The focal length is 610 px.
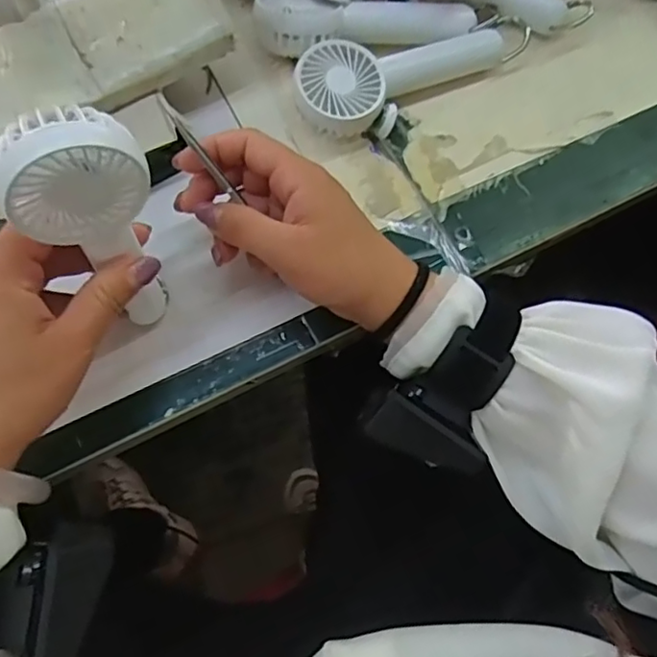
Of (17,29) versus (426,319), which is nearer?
(426,319)

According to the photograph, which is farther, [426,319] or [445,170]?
[445,170]

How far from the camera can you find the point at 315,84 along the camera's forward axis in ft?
1.238

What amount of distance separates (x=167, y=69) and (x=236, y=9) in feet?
0.358

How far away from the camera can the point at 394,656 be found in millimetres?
316

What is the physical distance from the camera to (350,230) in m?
0.320

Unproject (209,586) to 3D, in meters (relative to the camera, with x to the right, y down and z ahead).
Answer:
(-0.189, 0.411, 0.976)

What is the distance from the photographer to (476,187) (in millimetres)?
397

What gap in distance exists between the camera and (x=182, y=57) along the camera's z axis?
365mm

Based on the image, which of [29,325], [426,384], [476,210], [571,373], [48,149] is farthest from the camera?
[476,210]

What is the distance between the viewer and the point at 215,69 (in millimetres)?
419

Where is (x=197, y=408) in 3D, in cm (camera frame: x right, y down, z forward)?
(-7.4, 4.5, 34.5)

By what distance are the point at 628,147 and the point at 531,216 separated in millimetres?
92

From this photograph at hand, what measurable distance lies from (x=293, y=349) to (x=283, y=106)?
0.541ft

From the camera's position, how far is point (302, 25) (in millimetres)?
388

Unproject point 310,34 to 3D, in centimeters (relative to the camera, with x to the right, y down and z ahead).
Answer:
(-1.1, -18.7, 38.8)

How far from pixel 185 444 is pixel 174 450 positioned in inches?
0.82

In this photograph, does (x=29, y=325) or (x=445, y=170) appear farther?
(x=445, y=170)

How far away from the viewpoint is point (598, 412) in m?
0.288

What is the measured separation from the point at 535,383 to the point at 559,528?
83mm

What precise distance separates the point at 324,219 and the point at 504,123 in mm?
175

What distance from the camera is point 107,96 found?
0.353 metres

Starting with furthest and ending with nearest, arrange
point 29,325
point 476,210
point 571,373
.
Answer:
point 476,210 → point 571,373 → point 29,325
